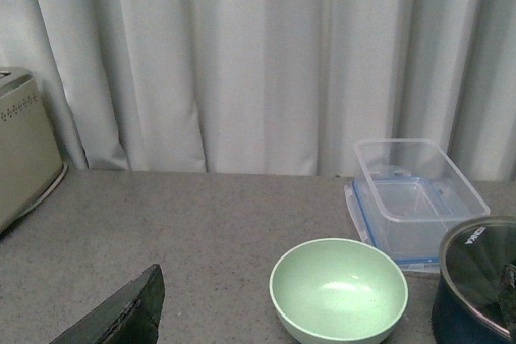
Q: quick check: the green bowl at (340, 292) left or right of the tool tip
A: right
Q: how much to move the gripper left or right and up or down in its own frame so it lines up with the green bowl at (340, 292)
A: right by 0.047 m / down by 0.257 m
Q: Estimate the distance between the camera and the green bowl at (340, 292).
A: 0.445 m
